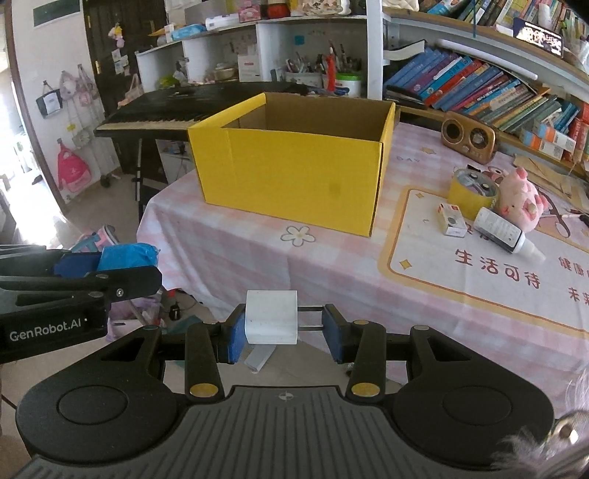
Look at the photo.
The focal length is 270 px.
Is the separation between the point at (95, 74) and the camera under 400 centimeters?
yes
How much is the distance from the point at (317, 39) to the point at (95, 74), in centimeters? Use a full sentence.
From the point at (317, 39) to the point at (95, 74) it is 203.4 centimeters.
Depth reading at the point at (334, 196), in centimeters? Use a full sentence.
The distance between the lens and the point at (334, 196) is 29.1 centimeters.
the camera and the point at (141, 286) less than 6 centimeters apart?
no
Distance of the point at (317, 39) from the lens, in centimeters? Use a full sentence.
Relative to the camera, the point at (317, 39) sits at a depth of 84.2 centimeters.
For this image, determine the depth of the point at (392, 106). (Unit: centimeters) Use a full sentence.
Along the camera's viewing axis, the point at (392, 106) is 34.7 centimeters out.
If you stretched a string from the point at (261, 73) straight to the point at (392, 106), how long would it be, in centimeters? Use a full sentence.
Taking depth into account, the point at (261, 73) and the point at (392, 106) are 67.4 centimeters apart.
